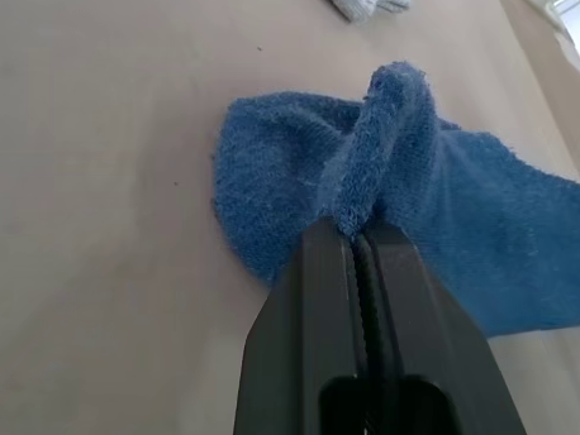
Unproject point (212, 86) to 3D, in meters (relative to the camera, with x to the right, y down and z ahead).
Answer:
(-0.024, -0.040, 0.152)

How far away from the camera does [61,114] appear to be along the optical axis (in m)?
0.114

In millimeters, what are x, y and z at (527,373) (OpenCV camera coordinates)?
(102, 67, 214)

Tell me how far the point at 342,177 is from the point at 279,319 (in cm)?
3.6

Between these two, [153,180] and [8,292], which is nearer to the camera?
[8,292]

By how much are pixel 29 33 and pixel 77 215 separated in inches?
1.86

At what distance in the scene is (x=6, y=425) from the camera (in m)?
0.085

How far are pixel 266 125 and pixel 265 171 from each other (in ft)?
0.052

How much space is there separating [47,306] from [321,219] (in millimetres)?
55

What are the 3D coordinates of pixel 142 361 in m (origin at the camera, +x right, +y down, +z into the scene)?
(-0.030, 0.030, 0.105)

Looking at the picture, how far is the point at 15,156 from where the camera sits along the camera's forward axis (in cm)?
10.3

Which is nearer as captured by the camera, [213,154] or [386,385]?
[386,385]

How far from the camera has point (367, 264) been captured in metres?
0.078

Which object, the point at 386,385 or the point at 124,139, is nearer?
the point at 386,385

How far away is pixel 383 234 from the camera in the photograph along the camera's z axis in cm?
8.5

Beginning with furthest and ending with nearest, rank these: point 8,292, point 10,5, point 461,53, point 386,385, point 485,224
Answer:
point 461,53, point 485,224, point 10,5, point 8,292, point 386,385

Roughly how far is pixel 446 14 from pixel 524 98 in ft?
0.340

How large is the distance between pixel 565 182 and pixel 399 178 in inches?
4.93

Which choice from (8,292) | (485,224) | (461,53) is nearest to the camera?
(8,292)

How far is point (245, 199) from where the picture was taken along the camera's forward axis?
131 mm

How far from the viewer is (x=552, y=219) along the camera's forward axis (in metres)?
0.197

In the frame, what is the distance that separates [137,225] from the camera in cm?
11.6

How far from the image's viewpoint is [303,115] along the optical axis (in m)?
0.143
